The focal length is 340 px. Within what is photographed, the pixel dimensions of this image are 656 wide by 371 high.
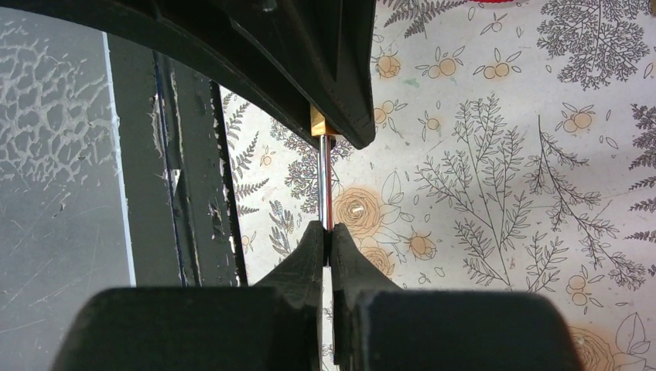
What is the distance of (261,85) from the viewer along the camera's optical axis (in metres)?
0.11

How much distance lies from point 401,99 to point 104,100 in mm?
314

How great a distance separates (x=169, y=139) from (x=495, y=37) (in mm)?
295

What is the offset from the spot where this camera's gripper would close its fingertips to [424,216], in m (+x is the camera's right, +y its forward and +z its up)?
(0.069, 0.097, -0.001)

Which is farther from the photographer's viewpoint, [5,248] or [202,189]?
[5,248]

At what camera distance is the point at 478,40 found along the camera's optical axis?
238 millimetres

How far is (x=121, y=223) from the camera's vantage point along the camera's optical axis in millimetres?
340

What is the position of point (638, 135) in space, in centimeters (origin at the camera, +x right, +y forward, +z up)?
(19.1, 20.5, 3.3)

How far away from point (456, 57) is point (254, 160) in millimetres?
182

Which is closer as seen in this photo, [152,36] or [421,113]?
[152,36]

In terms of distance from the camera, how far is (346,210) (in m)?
0.27

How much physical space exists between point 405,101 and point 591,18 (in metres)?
0.13

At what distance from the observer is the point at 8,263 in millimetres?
400

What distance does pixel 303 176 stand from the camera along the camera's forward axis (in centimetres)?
27.9

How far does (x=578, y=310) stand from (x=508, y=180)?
0.09 m

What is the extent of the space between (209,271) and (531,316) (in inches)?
12.18

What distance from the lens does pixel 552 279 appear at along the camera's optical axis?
8.55 inches

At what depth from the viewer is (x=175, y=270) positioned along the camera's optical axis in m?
0.31

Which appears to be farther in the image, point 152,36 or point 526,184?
point 526,184

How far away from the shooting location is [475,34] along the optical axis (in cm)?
23.9

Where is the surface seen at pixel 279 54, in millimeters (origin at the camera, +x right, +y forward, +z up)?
(-15, 94, 38)

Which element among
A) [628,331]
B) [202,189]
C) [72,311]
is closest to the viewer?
[628,331]

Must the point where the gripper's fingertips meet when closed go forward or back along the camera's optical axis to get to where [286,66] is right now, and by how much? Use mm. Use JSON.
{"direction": "back", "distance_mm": 51}

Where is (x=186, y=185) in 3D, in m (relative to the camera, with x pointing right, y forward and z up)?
(-0.138, 0.318, 0.004)

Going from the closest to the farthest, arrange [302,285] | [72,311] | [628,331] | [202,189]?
1. [302,285]
2. [628,331]
3. [202,189]
4. [72,311]

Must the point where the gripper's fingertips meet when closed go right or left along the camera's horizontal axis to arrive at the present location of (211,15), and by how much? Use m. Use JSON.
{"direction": "left", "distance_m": 0.033}

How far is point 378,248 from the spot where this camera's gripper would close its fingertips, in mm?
116
